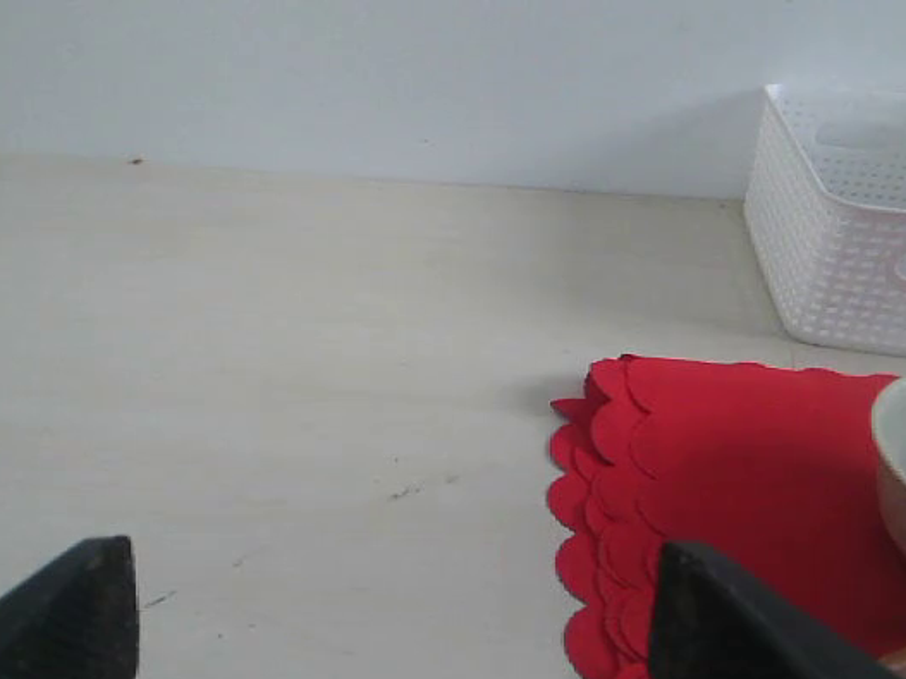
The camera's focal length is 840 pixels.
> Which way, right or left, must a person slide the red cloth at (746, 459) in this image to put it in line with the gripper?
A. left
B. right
A
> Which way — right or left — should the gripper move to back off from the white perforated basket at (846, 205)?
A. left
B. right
A
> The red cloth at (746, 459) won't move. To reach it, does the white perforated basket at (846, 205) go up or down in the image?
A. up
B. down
B
